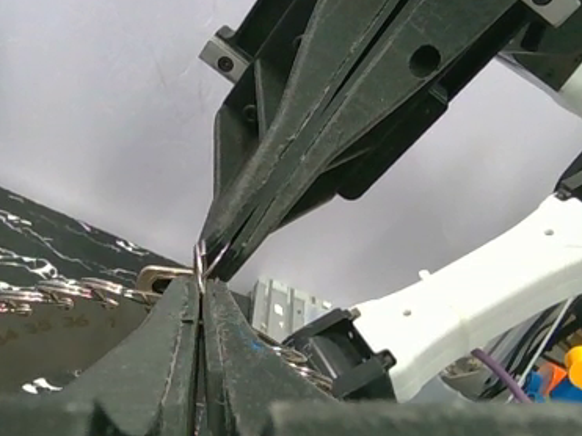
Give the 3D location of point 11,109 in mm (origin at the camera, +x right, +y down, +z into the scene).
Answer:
(-317, -125, 664)

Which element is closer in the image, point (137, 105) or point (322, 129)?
point (322, 129)

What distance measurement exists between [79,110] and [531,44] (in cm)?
55.1

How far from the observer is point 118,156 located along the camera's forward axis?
68.6 cm

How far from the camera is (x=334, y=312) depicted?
18.40 inches

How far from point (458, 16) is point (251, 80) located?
70 mm

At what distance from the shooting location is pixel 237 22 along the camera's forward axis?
2.027 feet

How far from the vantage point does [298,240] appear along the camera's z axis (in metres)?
0.746

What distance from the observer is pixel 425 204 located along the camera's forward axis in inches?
28.28

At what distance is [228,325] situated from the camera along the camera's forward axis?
110 millimetres

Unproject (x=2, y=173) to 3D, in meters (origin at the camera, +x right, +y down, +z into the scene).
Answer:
(-0.344, -0.054, 0.695)

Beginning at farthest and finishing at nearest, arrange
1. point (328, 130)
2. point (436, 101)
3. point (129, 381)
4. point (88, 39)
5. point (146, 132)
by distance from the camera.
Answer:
point (146, 132) > point (88, 39) > point (436, 101) > point (328, 130) > point (129, 381)

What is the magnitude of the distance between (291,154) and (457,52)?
5.4 cm

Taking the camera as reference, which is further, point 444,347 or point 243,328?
point 444,347

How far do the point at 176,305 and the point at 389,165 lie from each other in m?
0.122

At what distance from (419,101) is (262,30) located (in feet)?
0.200

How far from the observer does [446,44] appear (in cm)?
17.4

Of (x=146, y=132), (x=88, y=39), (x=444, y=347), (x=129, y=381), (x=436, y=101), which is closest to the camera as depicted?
(x=129, y=381)

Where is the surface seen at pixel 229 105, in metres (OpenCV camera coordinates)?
(-0.022, -0.039, 0.214)

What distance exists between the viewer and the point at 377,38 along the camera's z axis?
17.1 cm

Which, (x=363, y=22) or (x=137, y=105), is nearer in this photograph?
(x=363, y=22)

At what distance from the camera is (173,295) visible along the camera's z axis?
128 millimetres

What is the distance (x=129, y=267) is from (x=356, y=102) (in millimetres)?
536
